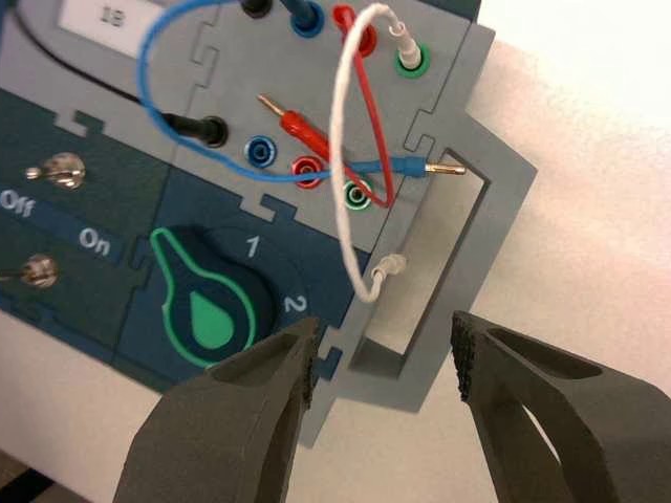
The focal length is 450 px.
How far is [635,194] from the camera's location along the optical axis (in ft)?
0.77

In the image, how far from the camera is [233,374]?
0.09m

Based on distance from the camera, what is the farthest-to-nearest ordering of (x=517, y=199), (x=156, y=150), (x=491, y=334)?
1. (x=156, y=150)
2. (x=517, y=199)
3. (x=491, y=334)

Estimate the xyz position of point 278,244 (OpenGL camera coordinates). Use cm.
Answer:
(-2.4, 0.3, -19.3)

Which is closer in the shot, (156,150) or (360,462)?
(156,150)

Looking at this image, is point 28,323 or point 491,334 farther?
point 28,323

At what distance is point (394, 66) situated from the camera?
0.557 ft

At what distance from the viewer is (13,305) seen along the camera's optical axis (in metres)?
0.23

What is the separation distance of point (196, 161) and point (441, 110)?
105mm

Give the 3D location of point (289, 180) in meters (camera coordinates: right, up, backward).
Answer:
(-0.018, 0.029, -0.183)

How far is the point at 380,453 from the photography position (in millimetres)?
297

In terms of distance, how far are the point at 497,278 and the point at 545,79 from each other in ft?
0.37

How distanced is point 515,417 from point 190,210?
0.502ft

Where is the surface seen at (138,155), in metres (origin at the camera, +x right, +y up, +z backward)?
(-0.086, 0.042, -0.200)

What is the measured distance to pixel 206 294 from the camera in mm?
188

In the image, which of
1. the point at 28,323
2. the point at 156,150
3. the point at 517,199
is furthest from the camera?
the point at 28,323

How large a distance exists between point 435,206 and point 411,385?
10.9 cm

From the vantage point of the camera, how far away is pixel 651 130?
22.7 cm

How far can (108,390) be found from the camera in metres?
0.34

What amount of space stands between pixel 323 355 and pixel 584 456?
0.437ft

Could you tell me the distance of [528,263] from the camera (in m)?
0.25

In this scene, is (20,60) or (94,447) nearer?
(20,60)

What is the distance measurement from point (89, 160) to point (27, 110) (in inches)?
1.47
